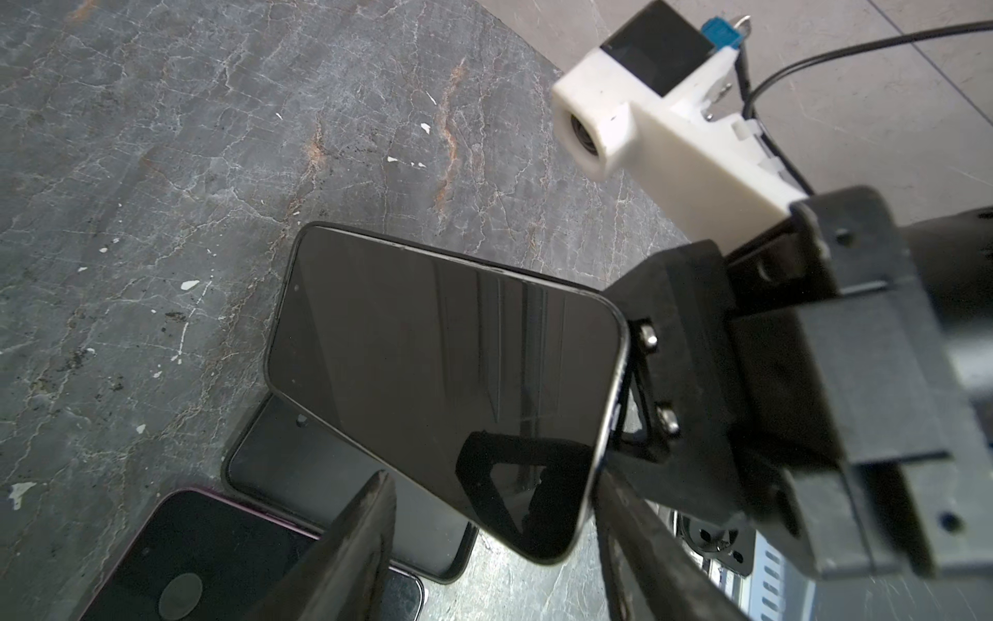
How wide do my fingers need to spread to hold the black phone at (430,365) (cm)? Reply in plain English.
The black phone at (430,365) measures 7 centimeters across.
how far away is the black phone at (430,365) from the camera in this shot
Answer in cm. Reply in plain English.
The image puts the black phone at (430,365) at a depth of 12 centimeters.
